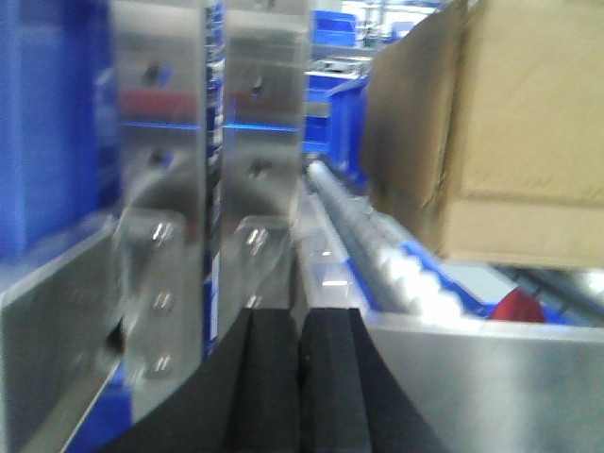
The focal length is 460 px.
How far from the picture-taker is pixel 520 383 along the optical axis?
20.4 centimetres

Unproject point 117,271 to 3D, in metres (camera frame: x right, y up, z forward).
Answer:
(-0.109, -0.041, 0.294)

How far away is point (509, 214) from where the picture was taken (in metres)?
0.34

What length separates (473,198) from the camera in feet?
1.11

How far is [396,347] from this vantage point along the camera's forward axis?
7.57 inches

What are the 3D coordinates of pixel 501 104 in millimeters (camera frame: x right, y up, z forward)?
(146, 71, 323)

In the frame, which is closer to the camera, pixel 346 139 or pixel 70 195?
pixel 70 195

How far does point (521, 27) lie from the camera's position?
1.029 ft

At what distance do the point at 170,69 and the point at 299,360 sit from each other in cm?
20.9

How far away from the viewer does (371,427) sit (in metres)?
0.07

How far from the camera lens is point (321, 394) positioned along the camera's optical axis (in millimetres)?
82

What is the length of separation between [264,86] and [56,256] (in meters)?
0.15

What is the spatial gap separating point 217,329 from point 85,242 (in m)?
0.11

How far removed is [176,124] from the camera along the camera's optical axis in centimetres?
27.1

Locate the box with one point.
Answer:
[510, 132]

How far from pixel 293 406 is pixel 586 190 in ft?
1.13

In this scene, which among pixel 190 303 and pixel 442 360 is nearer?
pixel 442 360

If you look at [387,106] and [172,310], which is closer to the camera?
[172,310]
